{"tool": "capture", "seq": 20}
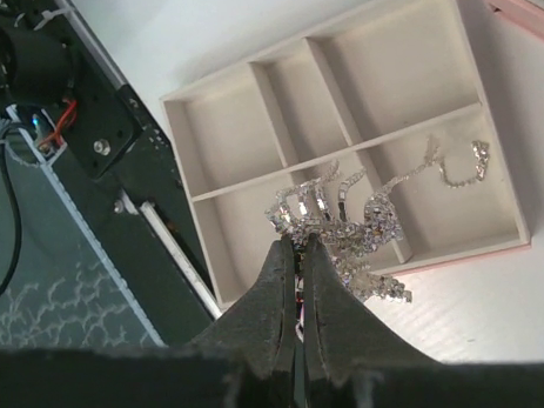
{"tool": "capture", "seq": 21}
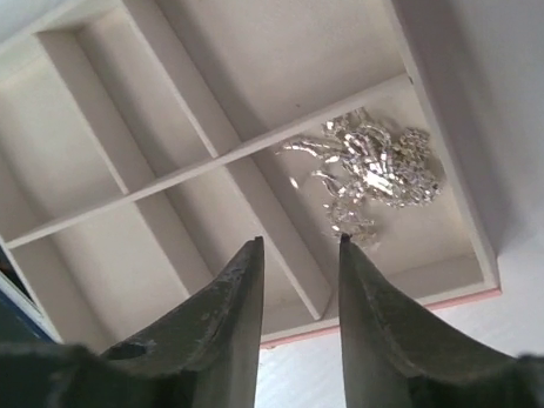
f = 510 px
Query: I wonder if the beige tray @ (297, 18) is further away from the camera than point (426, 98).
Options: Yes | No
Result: Yes
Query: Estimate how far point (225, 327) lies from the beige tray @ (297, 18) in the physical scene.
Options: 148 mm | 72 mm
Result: 148 mm
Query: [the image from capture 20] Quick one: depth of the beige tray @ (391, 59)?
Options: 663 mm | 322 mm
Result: 322 mm
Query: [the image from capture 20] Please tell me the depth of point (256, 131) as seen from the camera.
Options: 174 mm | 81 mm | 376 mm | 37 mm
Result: 376 mm
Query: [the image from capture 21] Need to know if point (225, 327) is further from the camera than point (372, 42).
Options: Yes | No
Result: No
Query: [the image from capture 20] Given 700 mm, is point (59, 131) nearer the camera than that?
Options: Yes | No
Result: Yes
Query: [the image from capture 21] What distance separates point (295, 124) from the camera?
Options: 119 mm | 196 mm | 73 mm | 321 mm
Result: 196 mm
